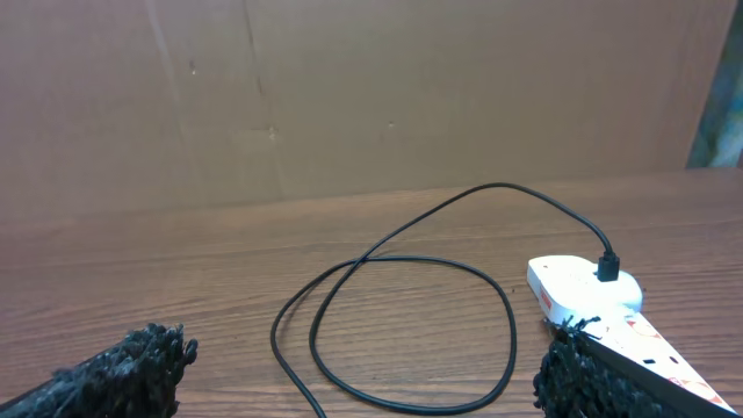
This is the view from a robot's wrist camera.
From which side should air be blown at the white multi-outlet power strip at pixel x=576, y=297 to move it away from the photo's middle, left or right? Answer: Left.
If horizontal pixel positions are counted from the image's right edge, is the white multi-outlet power strip at pixel x=576, y=297's value larger or smaller than the gripper's? Answer: Smaller.
